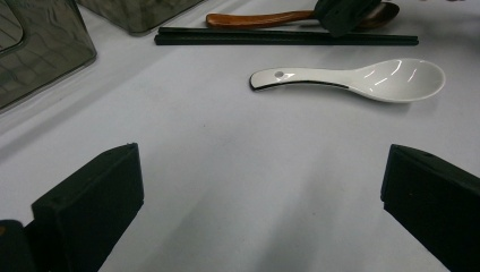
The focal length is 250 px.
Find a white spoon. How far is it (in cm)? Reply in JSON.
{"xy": [402, 81], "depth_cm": 17.9}
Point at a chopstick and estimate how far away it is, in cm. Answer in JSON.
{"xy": [172, 36], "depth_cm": 19.6}
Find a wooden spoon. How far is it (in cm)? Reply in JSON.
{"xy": [384, 13], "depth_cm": 22.4}
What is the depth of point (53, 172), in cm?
12.7
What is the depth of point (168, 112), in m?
0.158
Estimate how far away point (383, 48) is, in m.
0.225
